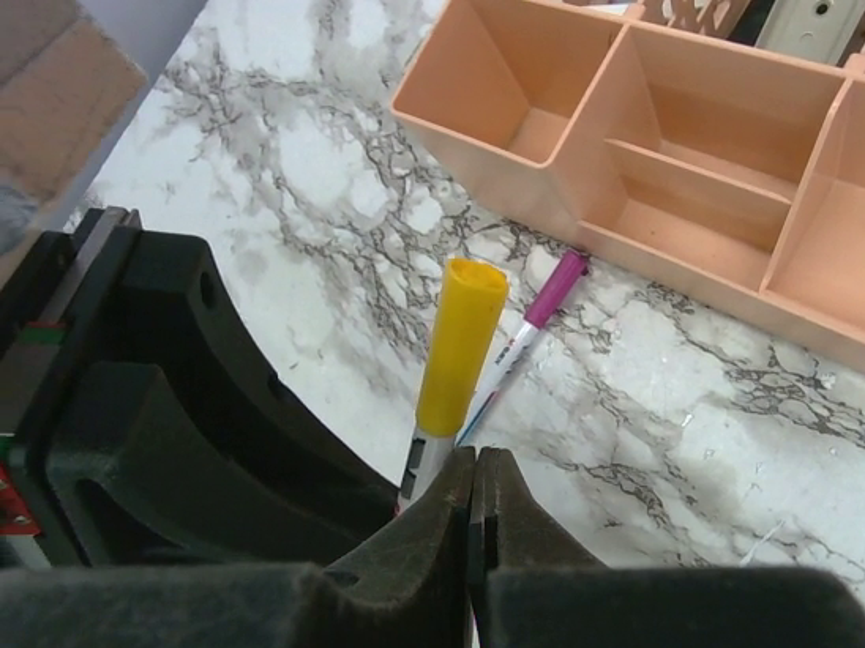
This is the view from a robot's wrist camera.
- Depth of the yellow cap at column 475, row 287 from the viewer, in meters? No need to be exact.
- 0.11 m
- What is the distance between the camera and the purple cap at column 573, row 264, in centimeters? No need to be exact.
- 30 cm
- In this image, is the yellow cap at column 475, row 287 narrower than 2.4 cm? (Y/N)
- Y
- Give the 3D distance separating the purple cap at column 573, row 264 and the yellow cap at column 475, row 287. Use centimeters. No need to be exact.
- 19 cm
